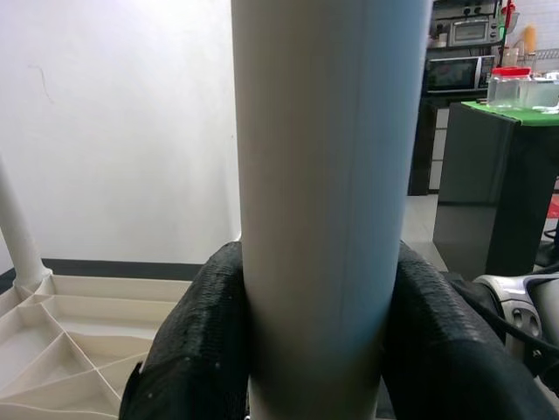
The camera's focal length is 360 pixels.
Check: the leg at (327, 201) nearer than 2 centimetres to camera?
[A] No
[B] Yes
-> [A]
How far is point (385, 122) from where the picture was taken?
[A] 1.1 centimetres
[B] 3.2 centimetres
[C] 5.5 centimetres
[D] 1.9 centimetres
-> [C]
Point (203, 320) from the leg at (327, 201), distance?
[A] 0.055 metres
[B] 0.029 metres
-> [B]
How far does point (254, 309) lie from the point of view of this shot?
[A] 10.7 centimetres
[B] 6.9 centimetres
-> [B]
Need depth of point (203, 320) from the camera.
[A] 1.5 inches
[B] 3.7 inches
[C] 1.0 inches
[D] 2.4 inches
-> [D]
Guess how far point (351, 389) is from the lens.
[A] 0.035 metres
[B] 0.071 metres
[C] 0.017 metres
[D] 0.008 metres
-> [B]
